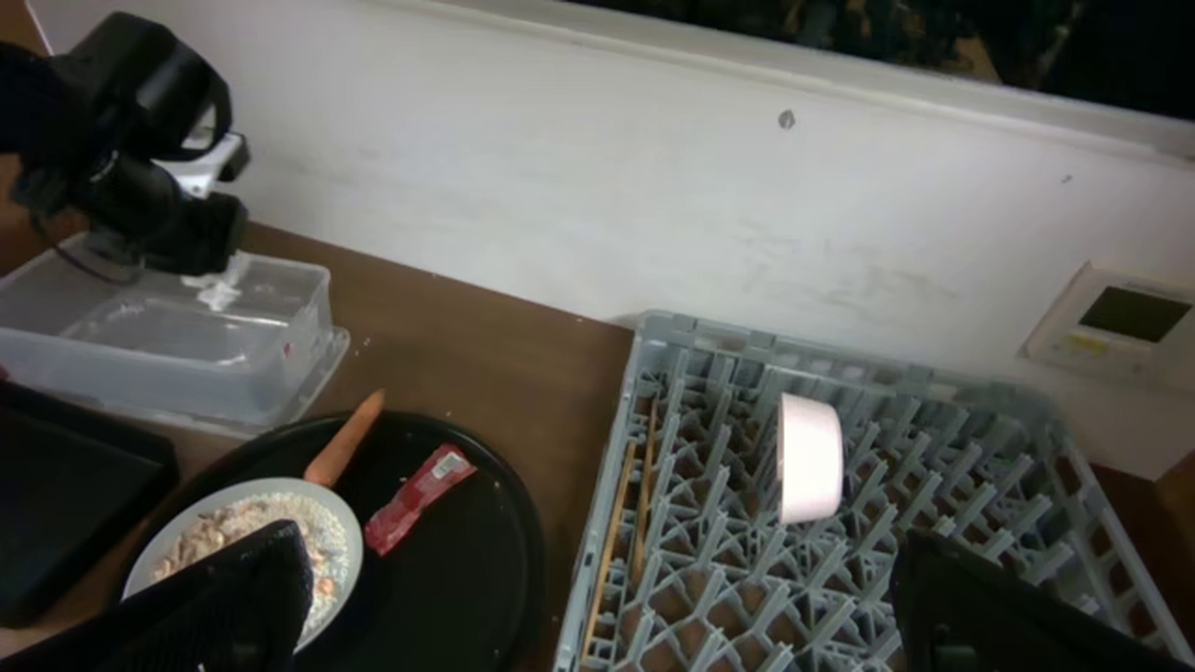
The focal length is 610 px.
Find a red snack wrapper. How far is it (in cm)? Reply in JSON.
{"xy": [445, 469], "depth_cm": 63.6}
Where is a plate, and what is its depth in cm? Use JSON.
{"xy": [267, 486], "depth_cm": 58.5}
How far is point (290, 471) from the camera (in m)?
0.622
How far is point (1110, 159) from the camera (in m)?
0.572
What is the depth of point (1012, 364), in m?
0.722
